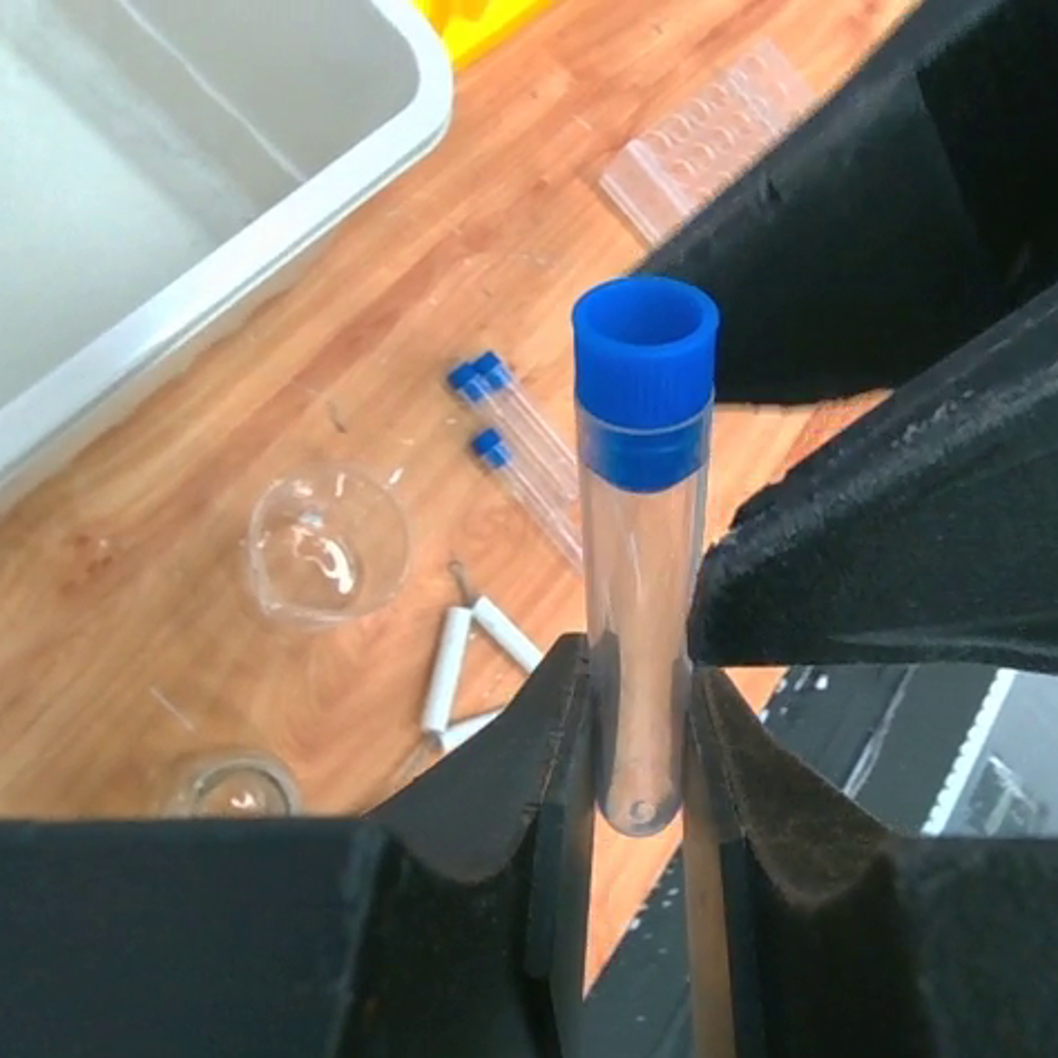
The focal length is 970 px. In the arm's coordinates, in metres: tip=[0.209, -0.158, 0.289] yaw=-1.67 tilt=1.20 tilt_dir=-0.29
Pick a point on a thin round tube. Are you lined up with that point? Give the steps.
Thin round tube: pixel (646, 603)
Spot straight below the gripper: (639, 665)
Offset right in the image ~ -0.021 m
Offset up in the image ~ -0.002 m
Image right, in the arm's axes = (cos(yaw), sin(yaw)) = (cos(-1.67), sin(-1.67)) = (-0.099, -0.995)
Image up, in the arm's axes = (-sin(yaw), cos(yaw)) = (0.995, -0.099)
Move = offset right * image right + offset up * image up = -0.021 * (-0.099, -0.995) + (-0.002) * (0.995, -0.099) = (0.000, 0.021) m
New position = tip + move = (0.209, -0.158) + (0.000, 0.021) = (0.209, -0.137) m
Length of the move = sqrt(0.000**2 + 0.021**2) = 0.021 m
Lined up (within 0.02 m)? 0.021 >= 0.02, so no
